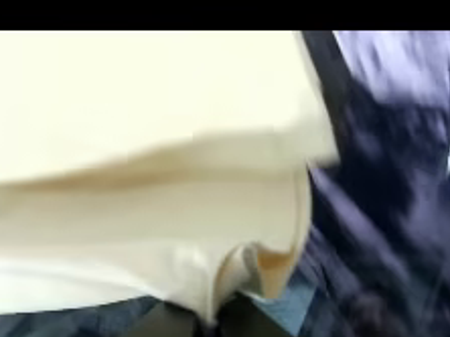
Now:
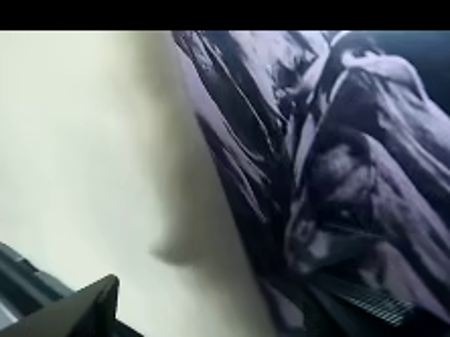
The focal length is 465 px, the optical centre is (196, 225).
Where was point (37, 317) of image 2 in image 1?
on the gripper
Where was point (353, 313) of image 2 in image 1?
on the gripper
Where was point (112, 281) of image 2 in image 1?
on the gripper
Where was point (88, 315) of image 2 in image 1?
on the gripper
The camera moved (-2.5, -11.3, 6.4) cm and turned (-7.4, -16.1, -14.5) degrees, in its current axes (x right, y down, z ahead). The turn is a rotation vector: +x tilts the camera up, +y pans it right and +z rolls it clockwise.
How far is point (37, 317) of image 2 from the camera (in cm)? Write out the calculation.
Match in image 1: it moves with the camera, so can't triangulate
Depth by eye ~ 12.5 cm
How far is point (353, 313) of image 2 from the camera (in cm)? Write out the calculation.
Match in image 1: it moves with the camera, so can't triangulate
Depth by eye ~ 13.3 cm
